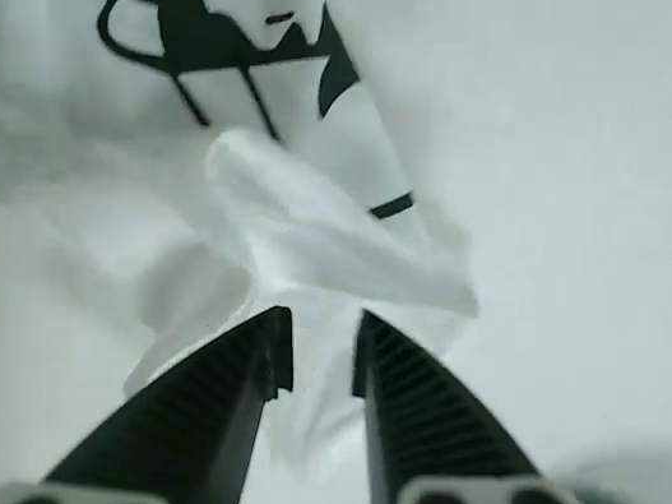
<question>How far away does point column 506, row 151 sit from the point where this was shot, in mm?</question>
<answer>194 millimetres.</answer>
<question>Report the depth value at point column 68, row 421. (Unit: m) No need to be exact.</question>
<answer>0.22 metres.</answer>
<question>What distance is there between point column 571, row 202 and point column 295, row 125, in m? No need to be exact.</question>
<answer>0.10 metres.</answer>
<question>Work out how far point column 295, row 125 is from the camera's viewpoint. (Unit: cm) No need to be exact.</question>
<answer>18 centimetres.</answer>
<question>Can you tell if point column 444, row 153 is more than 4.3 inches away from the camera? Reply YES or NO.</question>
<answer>YES.</answer>
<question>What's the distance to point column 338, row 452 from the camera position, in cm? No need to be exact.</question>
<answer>23 centimetres.</answer>
